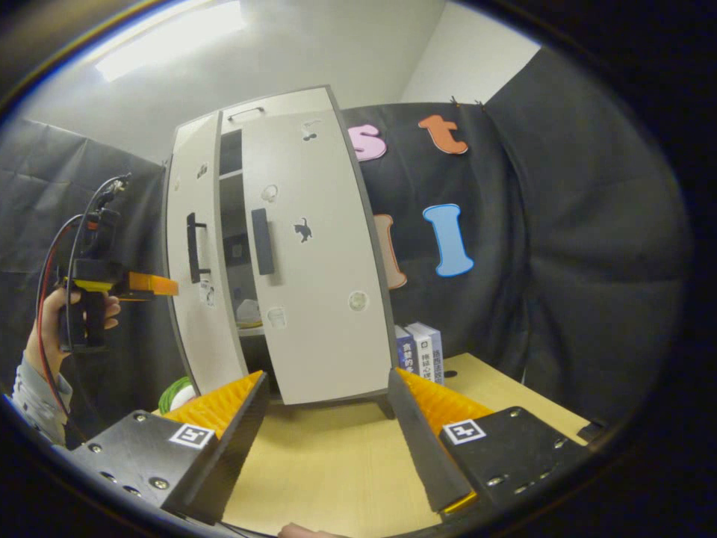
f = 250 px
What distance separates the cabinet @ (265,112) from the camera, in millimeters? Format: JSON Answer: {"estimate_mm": 525}
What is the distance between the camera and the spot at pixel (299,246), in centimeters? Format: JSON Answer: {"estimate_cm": 47.3}
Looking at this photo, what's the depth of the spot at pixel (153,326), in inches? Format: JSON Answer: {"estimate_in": 27.7}
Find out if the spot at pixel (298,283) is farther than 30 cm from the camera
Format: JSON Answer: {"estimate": true}
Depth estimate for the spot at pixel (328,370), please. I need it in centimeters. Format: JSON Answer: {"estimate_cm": 45.6}
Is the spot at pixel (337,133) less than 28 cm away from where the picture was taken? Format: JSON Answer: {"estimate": false}
